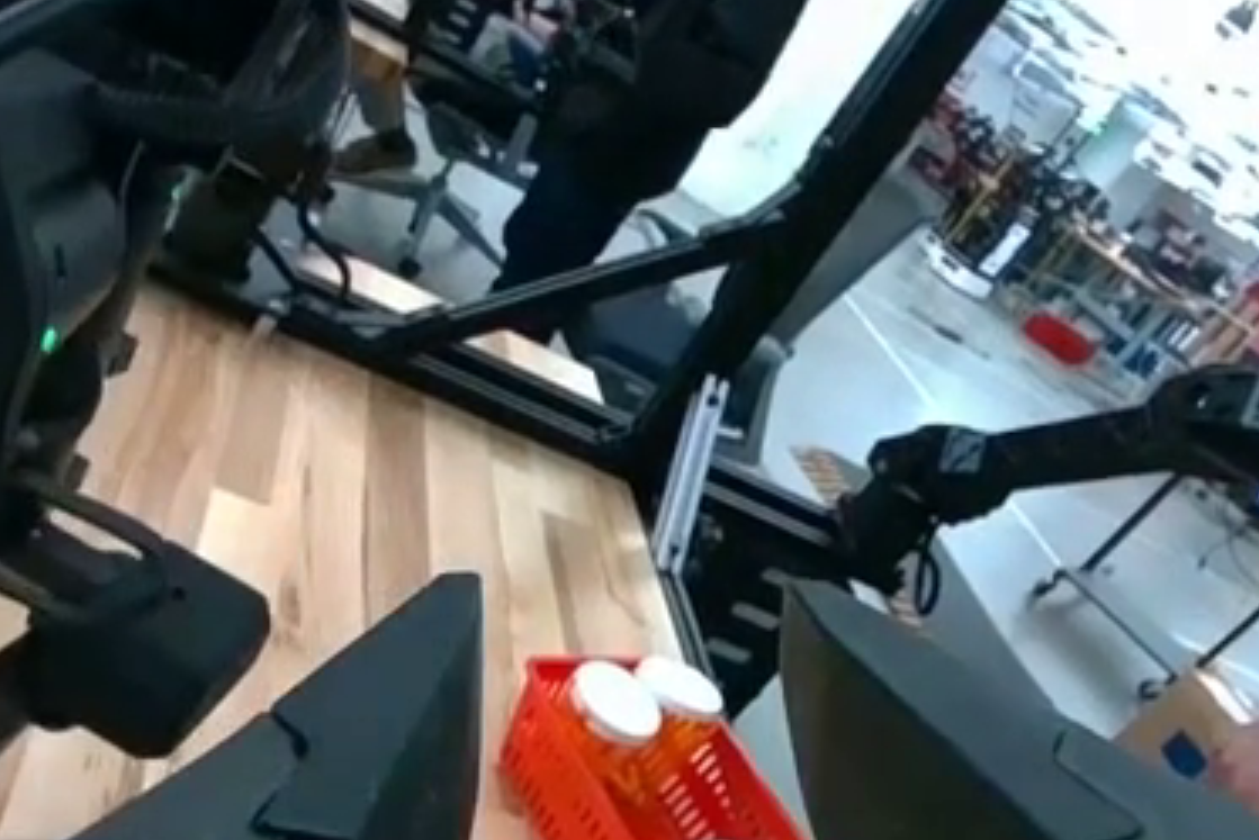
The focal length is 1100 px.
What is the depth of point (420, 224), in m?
3.440
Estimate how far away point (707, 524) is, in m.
0.914
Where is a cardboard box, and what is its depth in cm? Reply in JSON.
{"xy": [1196, 713], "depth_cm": 312.9}
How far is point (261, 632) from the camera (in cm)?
30.5
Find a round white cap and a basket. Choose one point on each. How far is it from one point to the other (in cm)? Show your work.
Round white cap: at (619, 710), depth ≈ 50.3 cm
Basket: at (717, 807), depth ≈ 54.4 cm
Difference across the image ≈ 7.8 cm
Depth difference = 54.4 − 50.3 = 4.1 cm
Total distance = √(difference across the image² + depth difference²) = √(7.8² + 4.1²) = 8.8 cm
